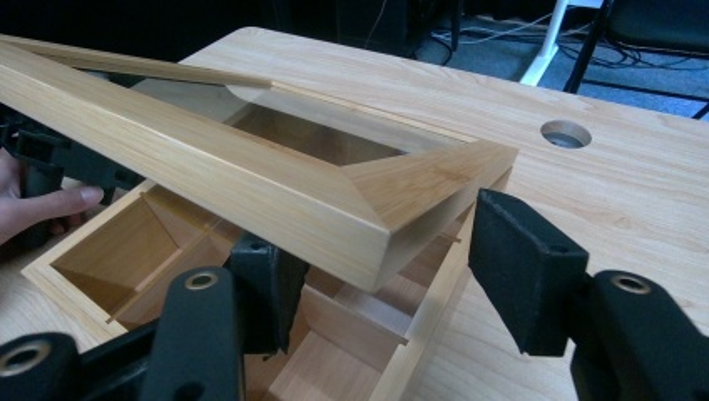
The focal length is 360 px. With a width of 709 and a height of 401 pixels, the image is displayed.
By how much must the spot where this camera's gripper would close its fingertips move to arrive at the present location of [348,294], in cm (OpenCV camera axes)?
(-1.3, 6.3, 15.5)

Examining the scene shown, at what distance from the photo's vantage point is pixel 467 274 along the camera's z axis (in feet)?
0.876

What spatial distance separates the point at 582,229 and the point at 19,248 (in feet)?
1.631

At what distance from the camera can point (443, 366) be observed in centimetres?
23.5

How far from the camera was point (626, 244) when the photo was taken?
0.287 meters

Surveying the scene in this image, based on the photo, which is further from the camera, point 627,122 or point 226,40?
point 226,40

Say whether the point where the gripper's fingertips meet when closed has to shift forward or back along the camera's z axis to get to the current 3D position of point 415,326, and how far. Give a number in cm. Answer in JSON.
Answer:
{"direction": "forward", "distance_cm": 6.6}

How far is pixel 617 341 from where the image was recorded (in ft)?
0.178

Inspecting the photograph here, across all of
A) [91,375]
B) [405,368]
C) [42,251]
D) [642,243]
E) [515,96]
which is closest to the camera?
[91,375]

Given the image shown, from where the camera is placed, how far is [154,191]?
26.4 centimetres

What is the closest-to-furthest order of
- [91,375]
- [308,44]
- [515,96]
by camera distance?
[91,375] < [515,96] < [308,44]

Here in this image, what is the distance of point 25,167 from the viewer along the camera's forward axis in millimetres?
301

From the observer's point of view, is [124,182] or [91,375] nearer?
[91,375]

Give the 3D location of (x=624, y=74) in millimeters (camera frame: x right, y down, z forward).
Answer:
(1123, -523, 1496)

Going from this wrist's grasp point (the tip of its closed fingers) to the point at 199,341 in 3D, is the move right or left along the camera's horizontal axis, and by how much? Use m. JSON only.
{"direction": "left", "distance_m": 0.031}

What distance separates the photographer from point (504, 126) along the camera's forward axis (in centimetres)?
40.2

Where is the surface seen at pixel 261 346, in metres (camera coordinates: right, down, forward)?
(-0.019, 0.031, 0.075)

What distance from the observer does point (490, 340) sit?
9.63 inches

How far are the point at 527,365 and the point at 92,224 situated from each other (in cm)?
30.1

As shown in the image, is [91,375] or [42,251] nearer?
[91,375]

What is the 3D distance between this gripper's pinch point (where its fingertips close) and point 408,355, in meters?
0.090

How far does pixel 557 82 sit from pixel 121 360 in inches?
68.70

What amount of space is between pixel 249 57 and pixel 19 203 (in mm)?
368

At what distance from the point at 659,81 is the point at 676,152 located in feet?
4.876

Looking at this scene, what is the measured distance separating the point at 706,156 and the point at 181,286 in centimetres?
47.0

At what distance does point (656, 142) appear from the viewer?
36.6cm

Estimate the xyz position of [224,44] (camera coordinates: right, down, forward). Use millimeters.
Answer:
(-214, -259, 602)
